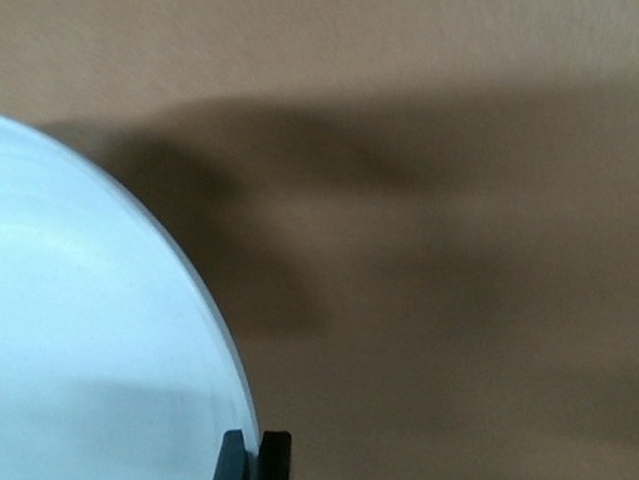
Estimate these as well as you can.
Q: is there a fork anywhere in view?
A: No, there's no fork in view.
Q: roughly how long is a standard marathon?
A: about 42.2 km
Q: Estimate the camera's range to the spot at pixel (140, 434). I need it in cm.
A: 19.7
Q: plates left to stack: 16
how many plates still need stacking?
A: 16 plates
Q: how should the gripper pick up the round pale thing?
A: Pinch it gently by the rim and keep it level as you lift.
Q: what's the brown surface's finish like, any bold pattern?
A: plain, with a faint fine grain
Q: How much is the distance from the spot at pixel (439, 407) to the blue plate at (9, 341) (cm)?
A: 15.7
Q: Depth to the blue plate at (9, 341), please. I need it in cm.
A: 20.3
